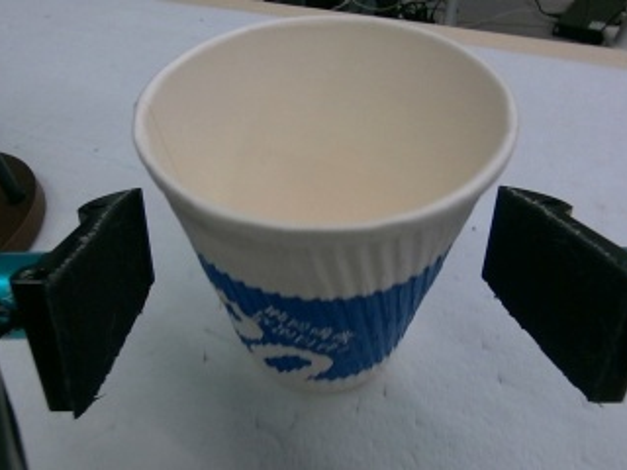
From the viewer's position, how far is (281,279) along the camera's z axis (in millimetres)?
77

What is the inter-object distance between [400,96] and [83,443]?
14.0cm

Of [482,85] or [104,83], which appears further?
[104,83]

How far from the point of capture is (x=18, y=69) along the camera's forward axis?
29.5 cm

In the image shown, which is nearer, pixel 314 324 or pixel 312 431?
pixel 314 324

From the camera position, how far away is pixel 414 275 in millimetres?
78

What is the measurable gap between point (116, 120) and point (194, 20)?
0.151 meters

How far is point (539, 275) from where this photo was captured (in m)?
0.090

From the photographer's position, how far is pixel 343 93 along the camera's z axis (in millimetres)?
124

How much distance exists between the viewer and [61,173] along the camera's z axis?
21.4 cm

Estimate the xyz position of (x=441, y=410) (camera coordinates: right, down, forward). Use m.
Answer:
(0.040, 0.054, 0.135)

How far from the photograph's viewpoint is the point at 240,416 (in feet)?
0.436

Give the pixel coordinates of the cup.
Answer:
(330, 226)

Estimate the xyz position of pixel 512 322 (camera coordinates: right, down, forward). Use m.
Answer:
(0.070, 0.031, 0.156)

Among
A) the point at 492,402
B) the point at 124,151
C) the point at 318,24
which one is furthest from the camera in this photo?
the point at 124,151

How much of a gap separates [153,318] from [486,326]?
121mm

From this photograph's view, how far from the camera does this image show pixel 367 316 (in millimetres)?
91

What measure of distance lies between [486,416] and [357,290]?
8.3 cm
